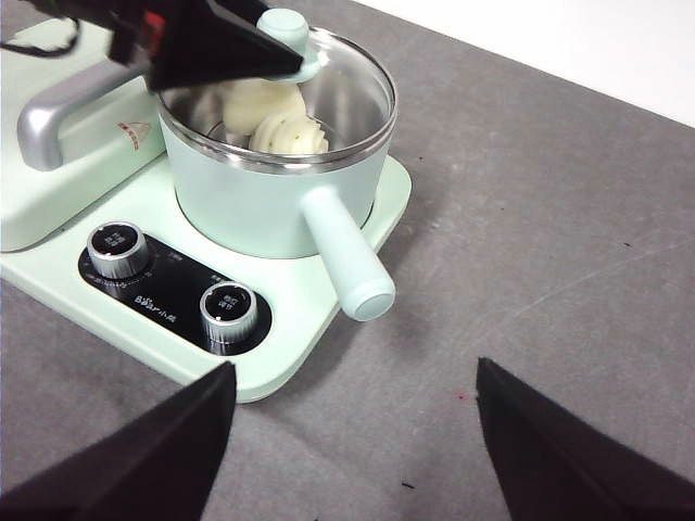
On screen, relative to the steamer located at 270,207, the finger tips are lower.
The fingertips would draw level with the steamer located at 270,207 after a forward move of 18.9 cm.
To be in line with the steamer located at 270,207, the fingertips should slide 5.3 cm to the left.
